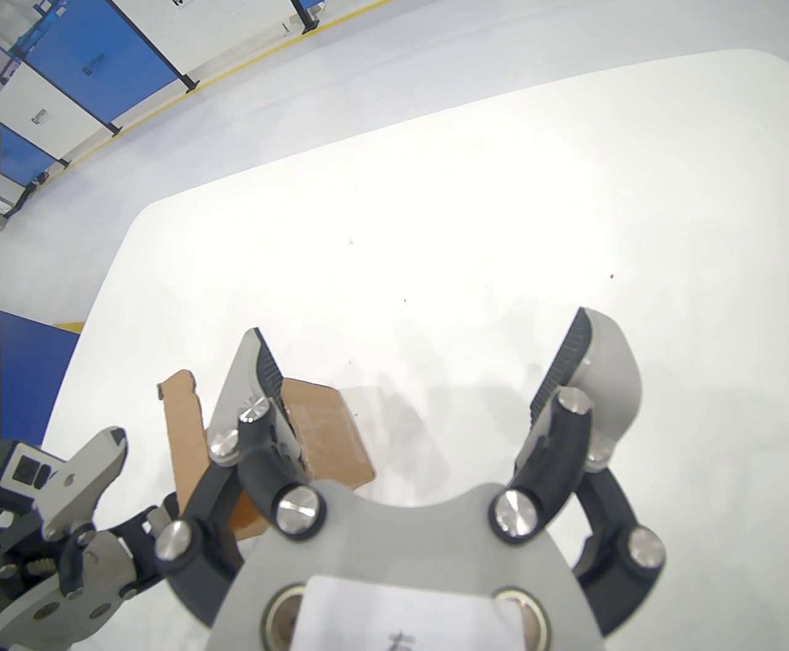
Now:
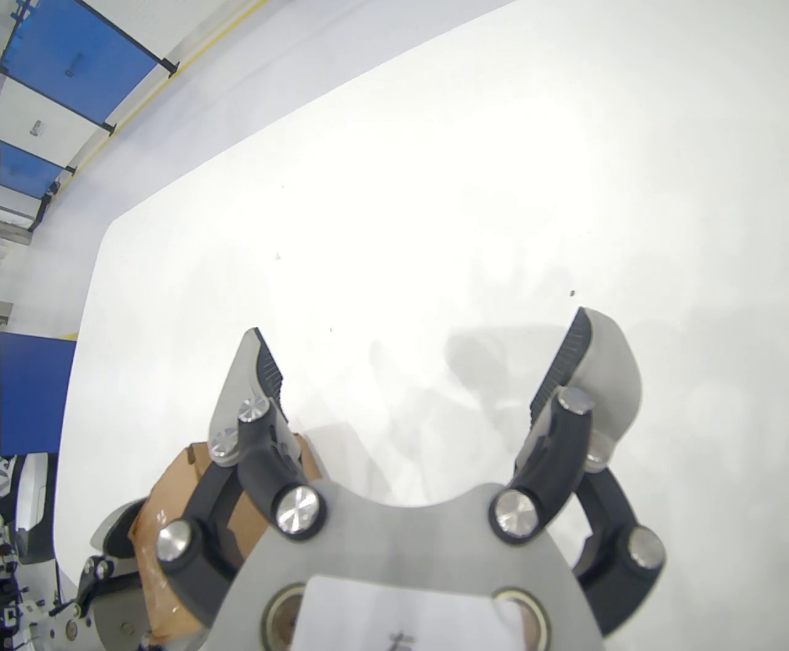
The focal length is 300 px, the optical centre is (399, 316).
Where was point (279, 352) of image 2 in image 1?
[351, 319]
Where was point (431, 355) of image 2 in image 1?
[502, 321]
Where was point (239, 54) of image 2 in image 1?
[261, 85]
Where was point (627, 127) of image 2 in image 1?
[649, 173]
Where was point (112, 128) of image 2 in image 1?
[117, 130]
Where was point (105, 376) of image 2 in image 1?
[128, 345]
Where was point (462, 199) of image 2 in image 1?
[525, 210]
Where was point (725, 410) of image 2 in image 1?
[729, 356]
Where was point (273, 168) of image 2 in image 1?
[346, 173]
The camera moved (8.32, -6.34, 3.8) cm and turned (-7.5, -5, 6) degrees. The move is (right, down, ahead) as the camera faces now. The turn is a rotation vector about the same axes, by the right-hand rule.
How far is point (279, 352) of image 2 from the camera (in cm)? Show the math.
Same point in image 1: (351, 319)
Lens distortion: small
With the camera's turn undone = (351, 319) rotated by (7.5, 5, -6) degrees = (376, 283)
Parallax in x = 376 − 279 = 97 px
Pixels from centre = 376 − 399 = -23 px
Depth = (focal length × move right − pixels from centre × move ahead) ÷ parallax = (300 × 8.32 − (-23) × 3.8) ÷ 97 = (2496 − (-87.4)) ÷ 97 = 2583.4 ÷ 97 = 26.6 cm
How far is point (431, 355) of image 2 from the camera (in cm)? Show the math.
Same point in image 1: (502, 321)
Lens distortion: small
With the camera's turn undone = (502, 321) rotated by (7.5, 5, -6) degrees = (531, 268)
Parallax in x = 531 − 431 = 100 px
Pixels from centre = 531 − 399 = 132 px
Depth = (focal length × move right − pixels from centre × move ahead) ÷ parallax = (300 × 8.32 − 132 × 3.8) ÷ 100 = (2496 − 501.6) ÷ 100 = 1994.4 ÷ 100 = 19.9 cm
